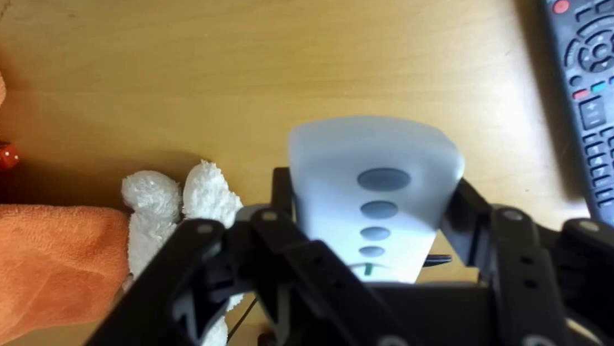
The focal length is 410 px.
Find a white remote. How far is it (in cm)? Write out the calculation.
Pixel: (375, 193)
Edges: (296, 196), (448, 201)
Apparent size = sqrt((448 - 296)^2 + (201 - 196)^2) = 152 px
Actual size ≈ 5.5 cm
Distance = focal length * actual size / apparent size = 410 * 5.5 / 152 = 14.8 cm
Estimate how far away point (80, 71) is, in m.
0.285
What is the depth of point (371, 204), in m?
0.148
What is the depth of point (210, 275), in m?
0.110
